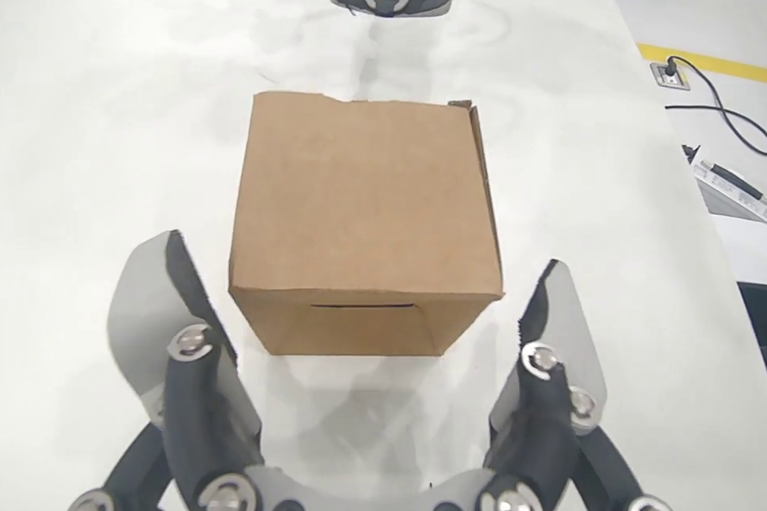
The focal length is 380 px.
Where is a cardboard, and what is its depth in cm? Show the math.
Pixel: (366, 240)
Edges: (235, 223), (494, 225)
Size in the image = sqrt((494 - 235)^2 + (225 - 223)^2) = 259 px
True size: about 7.7 cm
Distance = focal length * true size / size in the image = 380 * 7.7 / 259 = 11.3 cm
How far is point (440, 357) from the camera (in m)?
0.179
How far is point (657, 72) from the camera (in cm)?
126.9
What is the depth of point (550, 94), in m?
0.282
